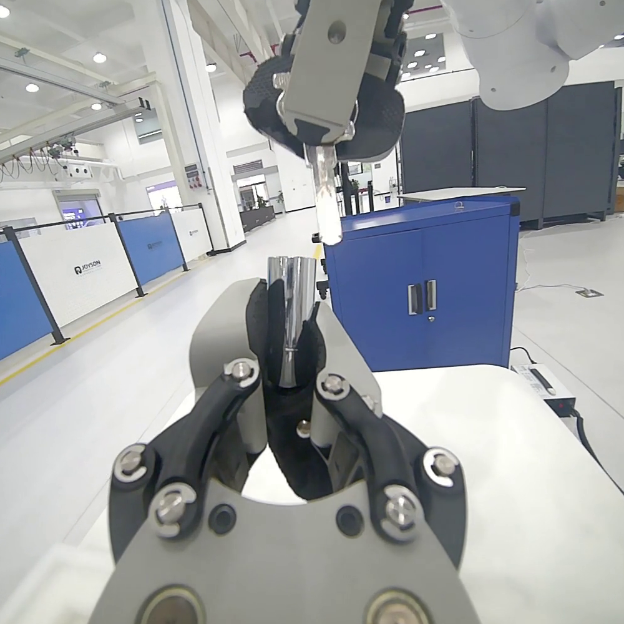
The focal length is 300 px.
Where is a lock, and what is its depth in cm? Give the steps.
Pixel: (292, 288)
Edges: (287, 387), (292, 256)
Apparent span = sqrt((292 - 287)**2 + (387 - 256)**2) = 131 px
Physical span ~ 4.9 cm
Distance = focal length * physical span / apparent span = 300 * 4.9 / 131 = 11.2 cm
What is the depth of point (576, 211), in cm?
330.3
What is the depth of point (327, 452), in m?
0.09
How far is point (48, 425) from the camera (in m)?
1.66
